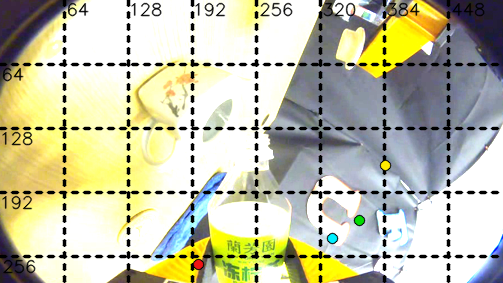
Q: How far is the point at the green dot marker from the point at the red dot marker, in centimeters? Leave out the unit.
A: 96.5
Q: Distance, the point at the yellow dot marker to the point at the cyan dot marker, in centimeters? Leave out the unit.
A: 75.4
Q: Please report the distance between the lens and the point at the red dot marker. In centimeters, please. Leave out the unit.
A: 8.1
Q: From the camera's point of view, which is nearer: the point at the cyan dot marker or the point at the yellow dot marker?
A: point at the cyan dot marker
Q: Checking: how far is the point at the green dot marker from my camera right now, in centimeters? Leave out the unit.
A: 72.8
